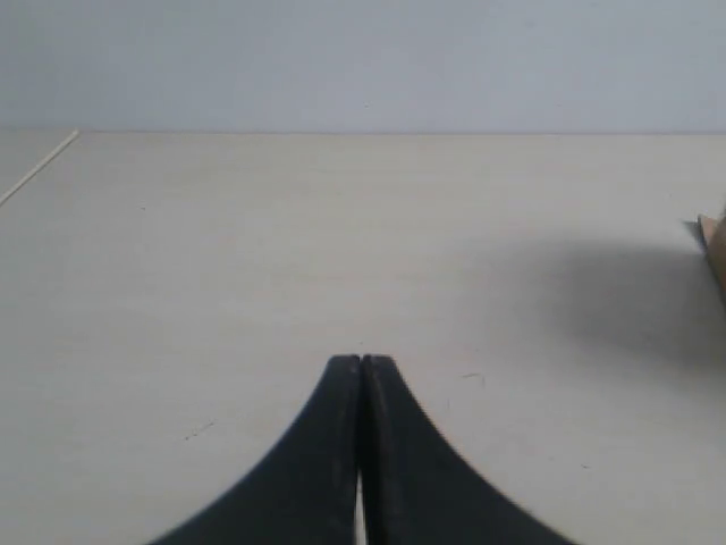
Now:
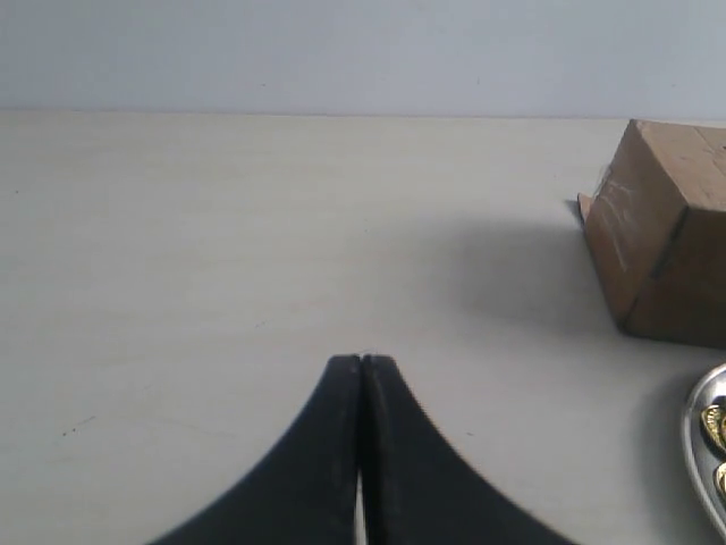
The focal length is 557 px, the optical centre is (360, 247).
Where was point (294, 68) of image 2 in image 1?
[395, 87]
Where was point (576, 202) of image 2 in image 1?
[697, 224]
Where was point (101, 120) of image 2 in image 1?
[215, 138]
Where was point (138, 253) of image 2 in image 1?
[250, 264]
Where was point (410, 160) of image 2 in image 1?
[511, 177]
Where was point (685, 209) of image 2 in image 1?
out of view
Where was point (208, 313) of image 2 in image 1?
[315, 325]
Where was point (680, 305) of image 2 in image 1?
out of view
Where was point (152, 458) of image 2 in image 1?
hidden
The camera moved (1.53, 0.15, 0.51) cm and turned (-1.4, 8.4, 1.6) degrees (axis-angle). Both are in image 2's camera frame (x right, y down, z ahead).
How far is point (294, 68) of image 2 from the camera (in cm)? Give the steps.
Same point in image 1: (395, 87)
Lens distortion: small
Corrected for the turn = (395, 87) rotated by (1.4, -8.4, -1.6) degrees = (308, 72)
Parallax in x = 308 - 294 = 14 px
Pixels from centre = 308 - 360 = -52 px
Depth = (focal length · move right - pixels from centre · move ahead) / parallax = (557 · 1.53 - (-52) · 0.51) / 14 = (852.21 - (-26.52)) / 14 = 878.73 / 14 = 62.8 cm
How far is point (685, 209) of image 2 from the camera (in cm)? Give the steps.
Same point in image 1: out of view, so can't triangulate
Estimated depth ≈ 31.7 cm
